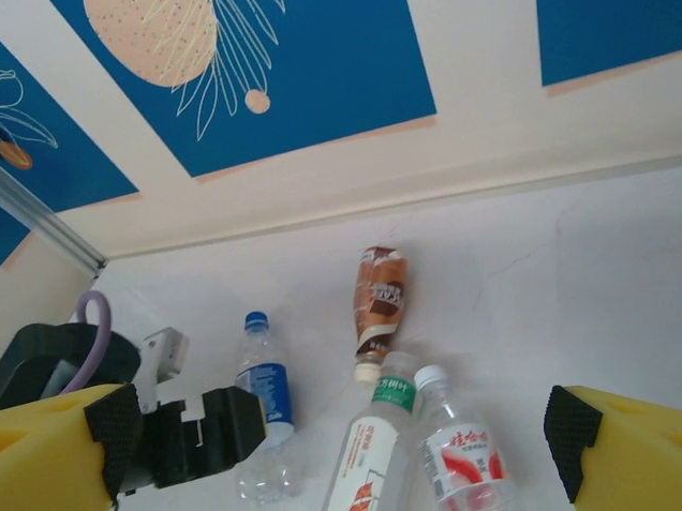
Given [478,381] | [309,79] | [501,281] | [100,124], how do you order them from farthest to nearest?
1. [100,124]
2. [309,79]
3. [501,281]
4. [478,381]

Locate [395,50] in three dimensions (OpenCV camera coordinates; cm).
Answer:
(6.3, -24.0, 49.2)

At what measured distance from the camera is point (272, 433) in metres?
0.432

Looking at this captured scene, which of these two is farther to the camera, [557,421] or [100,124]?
[100,124]

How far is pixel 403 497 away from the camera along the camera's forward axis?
1.179 feet

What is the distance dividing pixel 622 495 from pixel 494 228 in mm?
505

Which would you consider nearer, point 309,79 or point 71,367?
point 71,367

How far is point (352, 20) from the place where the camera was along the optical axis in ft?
1.555

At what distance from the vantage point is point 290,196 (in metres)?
0.701

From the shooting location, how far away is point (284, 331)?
0.573 metres

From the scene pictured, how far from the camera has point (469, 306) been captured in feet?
1.597

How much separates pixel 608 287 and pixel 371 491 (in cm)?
31.5

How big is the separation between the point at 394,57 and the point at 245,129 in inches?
9.39

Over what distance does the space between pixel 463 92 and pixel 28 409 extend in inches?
21.12

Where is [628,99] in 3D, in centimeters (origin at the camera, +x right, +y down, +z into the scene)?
(33.5, -18.2, 48.8)

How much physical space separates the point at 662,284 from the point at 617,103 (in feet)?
0.726

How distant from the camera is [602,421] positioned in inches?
3.01

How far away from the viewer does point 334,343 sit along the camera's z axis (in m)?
0.528

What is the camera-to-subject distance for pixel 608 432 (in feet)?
0.245

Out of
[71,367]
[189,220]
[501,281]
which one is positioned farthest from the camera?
[189,220]

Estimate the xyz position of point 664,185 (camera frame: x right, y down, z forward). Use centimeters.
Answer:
(37.8, -8.2, 49.1)

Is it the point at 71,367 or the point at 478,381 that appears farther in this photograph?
the point at 478,381

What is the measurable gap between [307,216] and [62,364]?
51.7 cm
